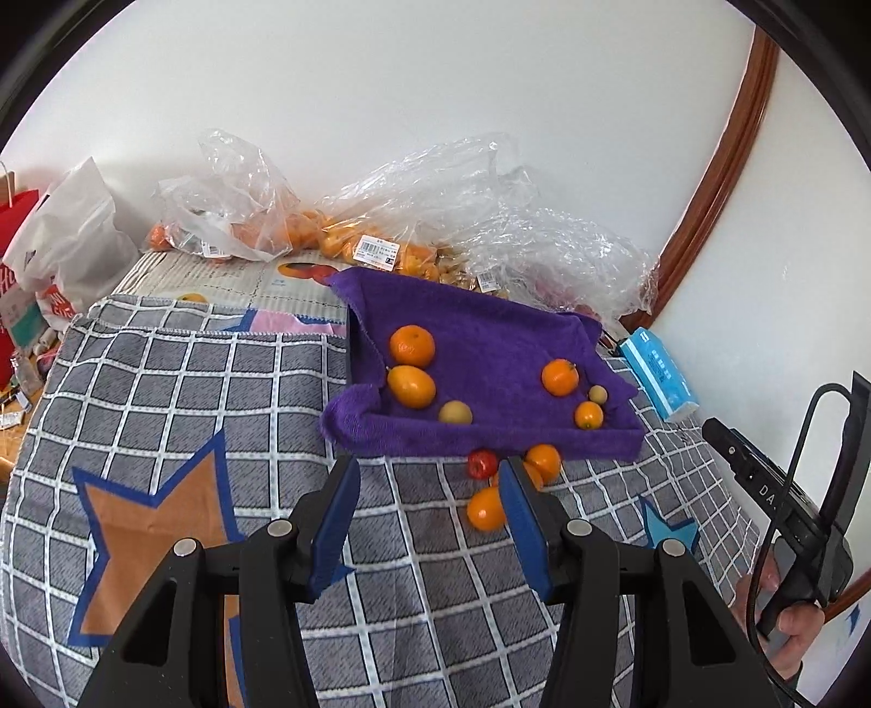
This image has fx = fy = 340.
**If you nudge a selection box from the small pale fruit seen at <597, 392> to the smooth oval orange fruit seen at <411, 386> on this image using arrow keys, do you press left or right? Answer in JSON.**
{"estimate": "left"}

**If I want to set a napkin beside the smooth oval orange fruit seen at <411, 386> on the side facing the small pale fruit seen at <597, 392>, which side of the smooth oval orange fruit seen at <411, 386> is that in the image, right or left? Answer in JSON.**
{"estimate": "right"}

